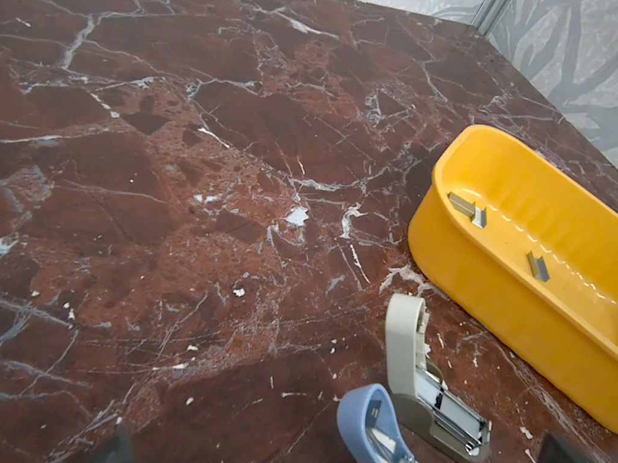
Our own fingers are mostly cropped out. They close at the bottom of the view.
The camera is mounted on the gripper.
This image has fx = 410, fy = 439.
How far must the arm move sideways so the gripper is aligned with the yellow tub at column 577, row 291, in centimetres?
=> 22.7 centimetres to the right
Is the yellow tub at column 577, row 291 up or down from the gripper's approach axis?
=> Down
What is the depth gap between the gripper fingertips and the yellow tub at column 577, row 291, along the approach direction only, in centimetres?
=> Approx. 24.7 centimetres
